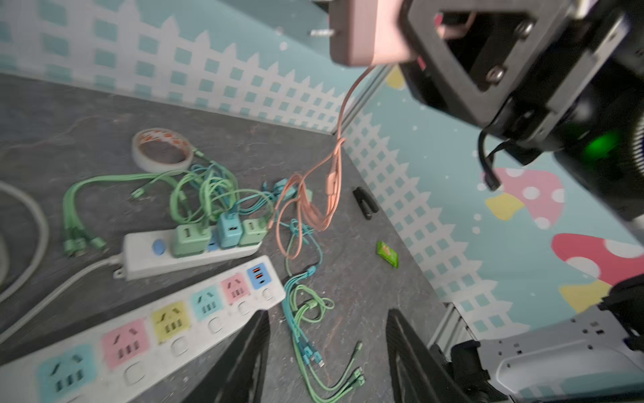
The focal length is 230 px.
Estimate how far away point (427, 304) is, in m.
0.65
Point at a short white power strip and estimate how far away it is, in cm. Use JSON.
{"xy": [146, 251], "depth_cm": 29.6}
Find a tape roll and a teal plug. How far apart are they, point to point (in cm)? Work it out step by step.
Tape roll: pixel (161, 150), depth ≈ 42.4 cm
Teal plug: pixel (230, 230), depth ≈ 33.4 cm
Gap across the image ≈ 21.1 cm
Depth gap = 42.4 - 33.4 = 9.0 cm
Distance = sqrt(gap across the image^2 + depth gap^2) = sqrt(21.1^2 + 9.0^2) = 22.9 cm
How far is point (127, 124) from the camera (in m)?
0.42
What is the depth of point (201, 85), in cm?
55.0
